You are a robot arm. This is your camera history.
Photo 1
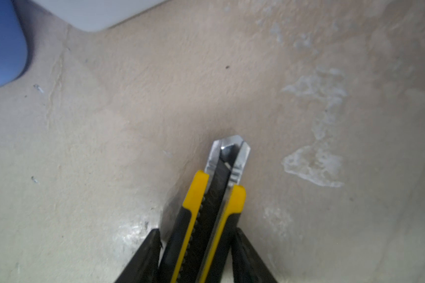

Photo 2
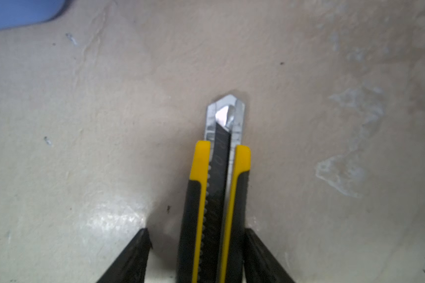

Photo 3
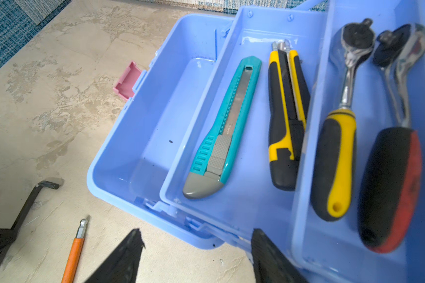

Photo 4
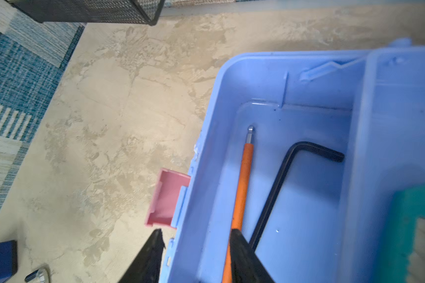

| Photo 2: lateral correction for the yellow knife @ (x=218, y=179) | Right |
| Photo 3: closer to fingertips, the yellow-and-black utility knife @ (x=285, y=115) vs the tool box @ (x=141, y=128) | The yellow-and-black utility knife |
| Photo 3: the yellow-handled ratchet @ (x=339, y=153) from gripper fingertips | 96 millimetres |
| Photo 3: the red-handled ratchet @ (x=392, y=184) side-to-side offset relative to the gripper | 103 millimetres to the right |
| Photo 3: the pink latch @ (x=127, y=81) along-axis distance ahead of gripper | 178 millimetres |
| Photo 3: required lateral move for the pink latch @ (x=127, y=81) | Left |
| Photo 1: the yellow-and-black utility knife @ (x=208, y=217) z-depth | 89 millimetres |
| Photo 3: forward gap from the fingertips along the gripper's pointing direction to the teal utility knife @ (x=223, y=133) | 81 millimetres |
